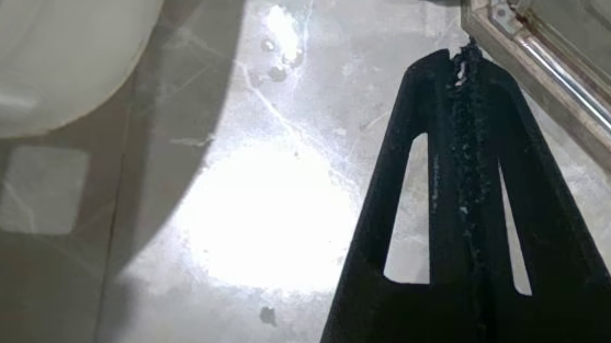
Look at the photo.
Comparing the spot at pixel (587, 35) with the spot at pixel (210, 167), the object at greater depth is the spot at pixel (210, 167).
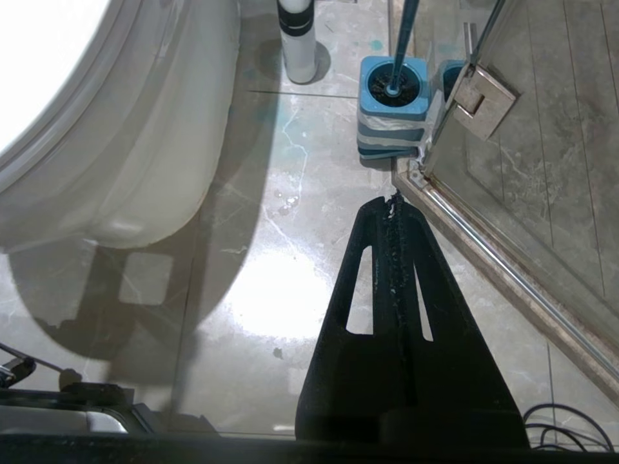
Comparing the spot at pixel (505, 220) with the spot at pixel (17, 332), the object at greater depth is the spot at pixel (17, 332).
